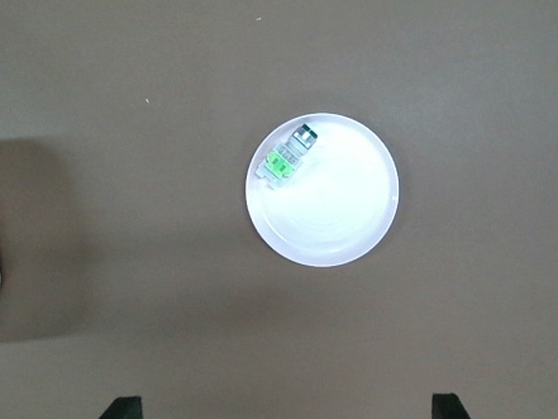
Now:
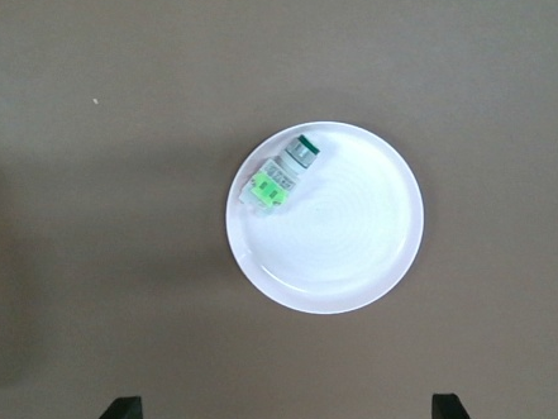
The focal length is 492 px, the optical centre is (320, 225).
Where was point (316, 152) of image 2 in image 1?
[316, 137]
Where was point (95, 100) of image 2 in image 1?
[146, 99]
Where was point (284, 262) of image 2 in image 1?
[290, 226]
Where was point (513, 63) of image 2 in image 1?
[464, 71]
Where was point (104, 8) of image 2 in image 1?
[157, 31]
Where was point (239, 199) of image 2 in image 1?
[256, 173]
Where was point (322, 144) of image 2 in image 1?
[320, 131]
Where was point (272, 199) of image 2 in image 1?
[282, 172]
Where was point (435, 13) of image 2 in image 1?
[405, 34]
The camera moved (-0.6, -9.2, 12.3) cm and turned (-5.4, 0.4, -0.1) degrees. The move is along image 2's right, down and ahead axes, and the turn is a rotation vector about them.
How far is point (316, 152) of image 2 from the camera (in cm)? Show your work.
In image 1: (316, 137)
Lens distortion: small
With the camera's turn undone = (316, 137) rotated by (5.4, -0.4, 0.1) degrees = (313, 88)
Disparity in y = 88 - 152 = -64 px
Pixels from centre = 88 - 225 = -137 px
Depth = (focal length * move down - pixels from centre * move ahead) / disparity = (492 * (-9.2) - (-137) * 12.3) / (-64) = (-4526.4 - (-1685.1)) / (-64) = -2841.3 / (-64) = 44.4 cm
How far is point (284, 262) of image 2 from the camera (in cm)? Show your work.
In image 1: (290, 226)
Lens distortion: small
With the camera's turn undone = (290, 226) rotated by (5.4, -0.4, 0.1) degrees = (286, 179)
Disparity in y = 179 - 262 = -83 px
Pixels from centre = 179 - 225 = -46 px
Depth = (focal length * move down - pixels from centre * move ahead) / disparity = (492 * (-9.2) - (-46) * 12.3) / (-83) = (-4526.4 - (-565.8)) / (-83) = -3960.6 / (-83) = 47.7 cm
